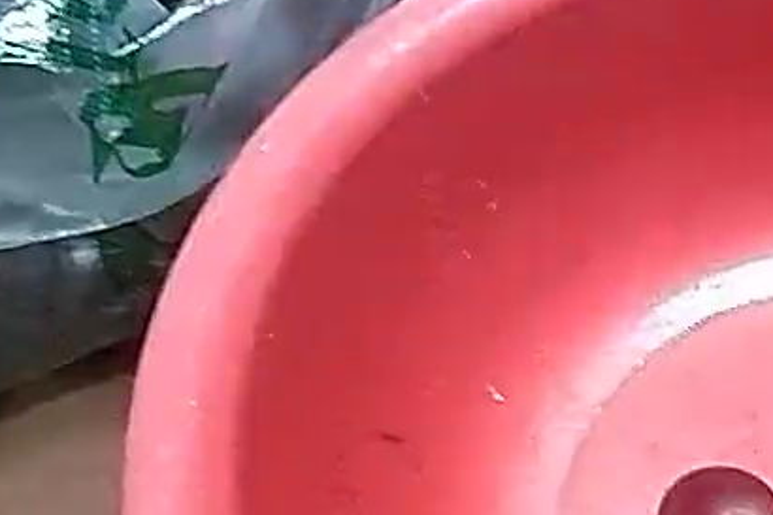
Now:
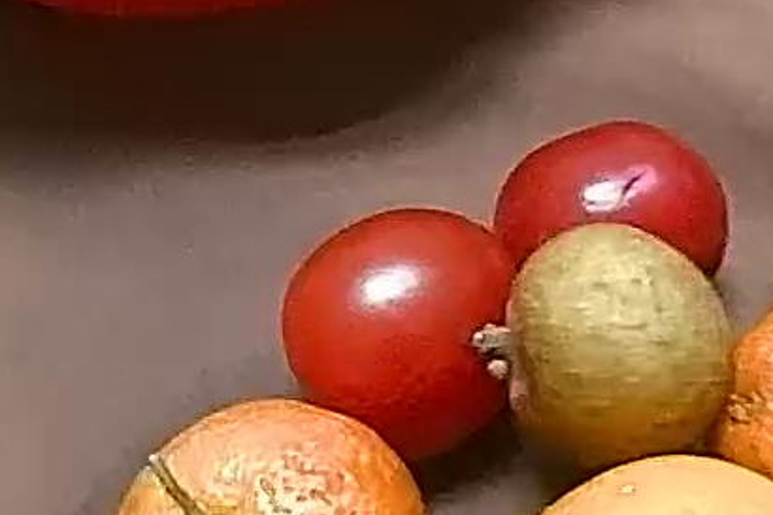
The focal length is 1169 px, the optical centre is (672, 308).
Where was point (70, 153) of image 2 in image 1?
out of view
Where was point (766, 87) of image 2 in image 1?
out of view
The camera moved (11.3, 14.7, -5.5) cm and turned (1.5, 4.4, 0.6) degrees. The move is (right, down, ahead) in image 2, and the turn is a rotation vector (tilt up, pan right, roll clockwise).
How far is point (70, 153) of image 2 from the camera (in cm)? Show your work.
Same point in image 1: out of view, so can't triangulate
Estimated depth ≈ 18.1 cm
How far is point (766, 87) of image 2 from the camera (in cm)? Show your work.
Same point in image 1: out of view, so can't triangulate
Estimated depth ≈ 19.8 cm
